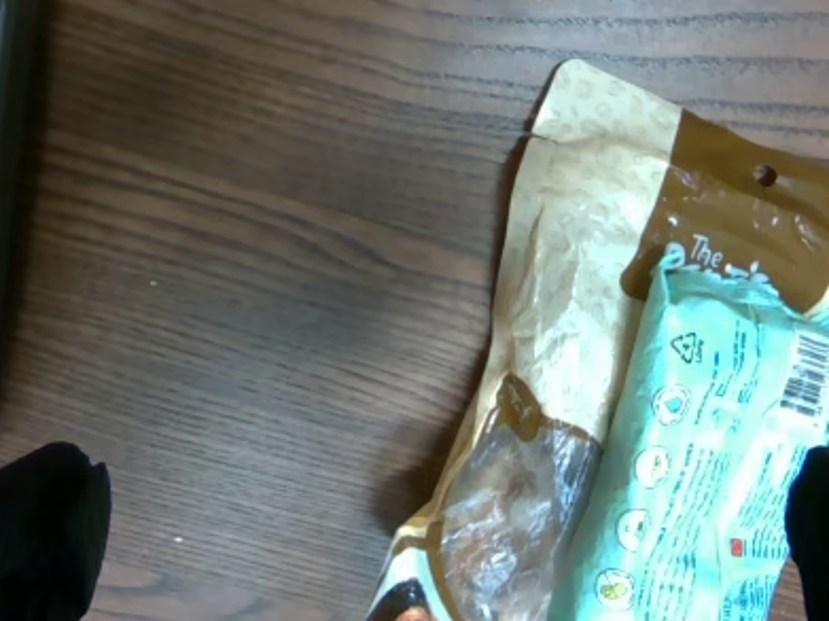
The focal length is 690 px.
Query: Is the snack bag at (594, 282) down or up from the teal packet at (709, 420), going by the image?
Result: Up
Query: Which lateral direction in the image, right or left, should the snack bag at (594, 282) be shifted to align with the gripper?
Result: Left
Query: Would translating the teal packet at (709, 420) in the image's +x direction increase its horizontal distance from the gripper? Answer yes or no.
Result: Yes
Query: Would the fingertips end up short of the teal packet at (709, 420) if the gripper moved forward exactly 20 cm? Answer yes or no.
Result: No
